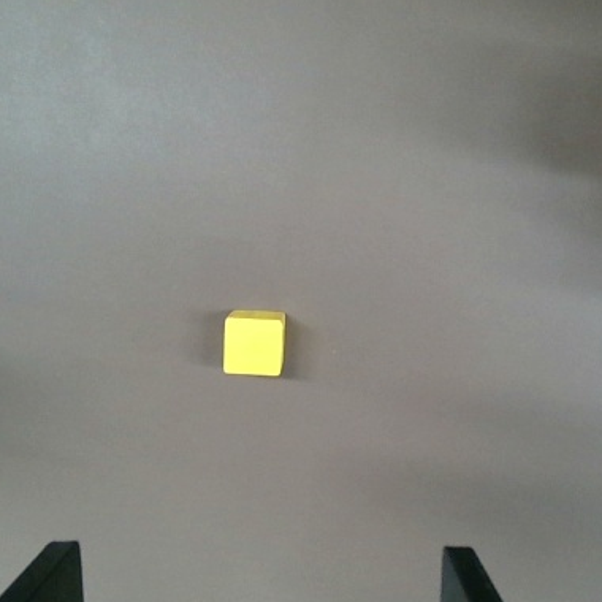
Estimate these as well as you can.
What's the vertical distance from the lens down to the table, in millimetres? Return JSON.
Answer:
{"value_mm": 562}
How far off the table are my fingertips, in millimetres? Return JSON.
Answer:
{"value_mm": 413}
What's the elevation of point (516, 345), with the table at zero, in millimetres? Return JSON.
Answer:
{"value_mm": 0}
